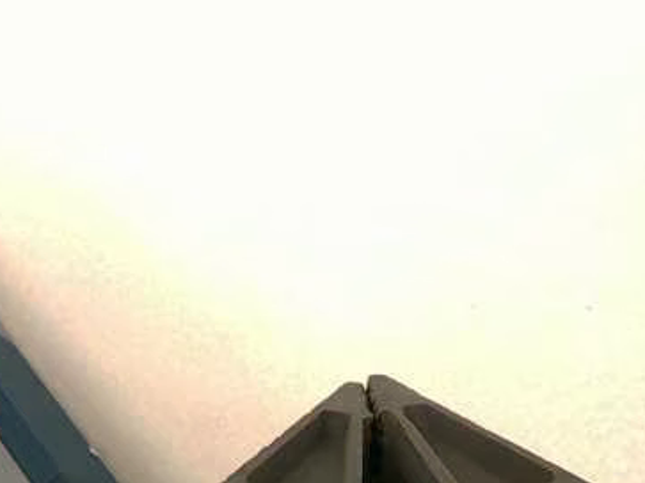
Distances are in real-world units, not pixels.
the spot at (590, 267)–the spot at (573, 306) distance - 2 centimeters.
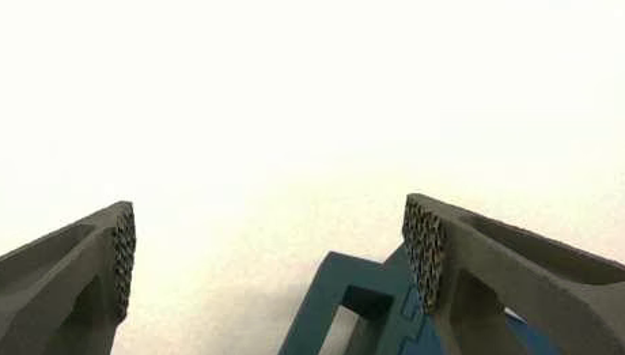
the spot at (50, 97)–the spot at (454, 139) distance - 30 centimeters.
